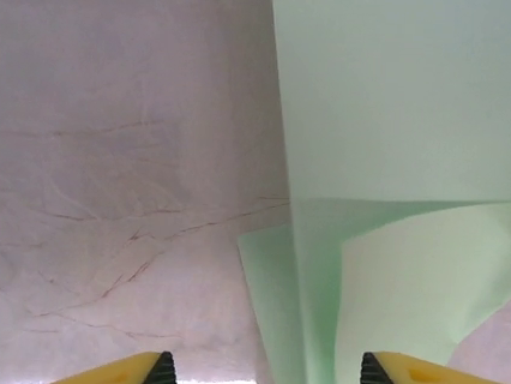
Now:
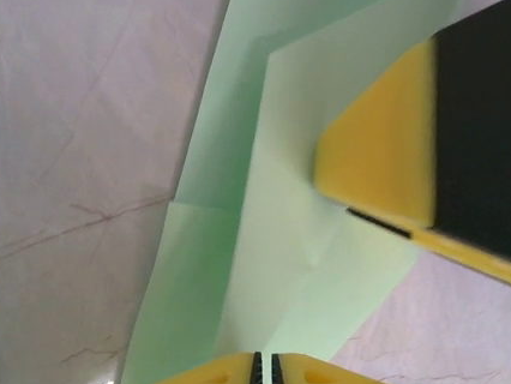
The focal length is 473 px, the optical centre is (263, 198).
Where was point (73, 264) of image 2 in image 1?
[346, 209]
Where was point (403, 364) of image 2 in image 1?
out of view
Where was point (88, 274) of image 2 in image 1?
[352, 217]
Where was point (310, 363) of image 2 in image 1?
on the gripper
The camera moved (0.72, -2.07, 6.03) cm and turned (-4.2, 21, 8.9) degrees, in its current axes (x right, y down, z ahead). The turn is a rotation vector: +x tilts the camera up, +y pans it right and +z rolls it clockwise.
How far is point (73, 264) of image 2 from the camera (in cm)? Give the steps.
Match in image 1: (346, 209)
Lens distortion: small
Corrected for the turn = (346, 209) rotated by (4.2, -21, -8.9) degrees = (169, 175)
Disparity in x = 169 − 73 = 96 px
Pixels from centre = 169 − 263 = -94 px
Depth = (focal length × move right − pixels from centre × move ahead) ÷ disparity = (473 × 0.72 − (-94) × 6.03) ÷ 96 = (340.56 − (-566.82)) ÷ 96 = 907.38 ÷ 96 = 9.5 cm
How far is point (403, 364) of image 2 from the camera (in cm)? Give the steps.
Match in image 1: out of view, so can't triangulate
Estimated depth ≈ 16.6 cm
